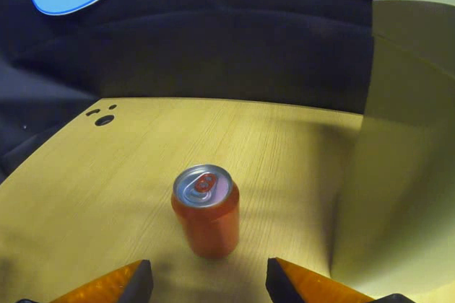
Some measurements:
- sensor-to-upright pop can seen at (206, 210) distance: 18.3cm.
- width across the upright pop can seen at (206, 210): 5.5cm.
